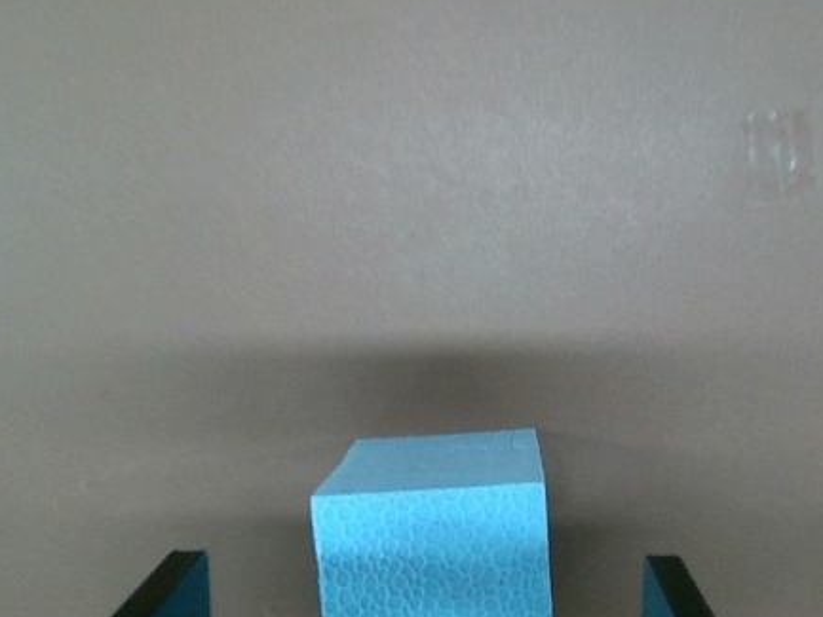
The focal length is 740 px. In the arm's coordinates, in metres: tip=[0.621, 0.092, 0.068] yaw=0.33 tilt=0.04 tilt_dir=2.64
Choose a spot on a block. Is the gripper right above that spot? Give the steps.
Block: at (434, 597)
Spot straight below the gripper: (438, 528)
Gap right in the image ≈ -0.001 m
Gap up in the image ≈ -0.018 m
Image right, in the arm's axes = (cos(yaw), sin(yaw)) = (cos(0.33), sin(0.33)) = (0.946, 0.324)
Image up, in the arm's axes = (-sin(yaw), cos(yaw)) = (-0.324, 0.946)
Move = gap right · image right + gap up · image up = -0.001 · (0.946, 0.324) + (-0.018) · (-0.324, 0.946) = (0.005, -0.017) m
Goal = tip + move = (0.621, 0.092) + (0.005, -0.017) = (0.626, 0.075) m
Length of the move = √(0.005² + (-0.017)²) = 0.018 m
Lined up (within 0.02 m)? 0.018 < 0.02, so yes
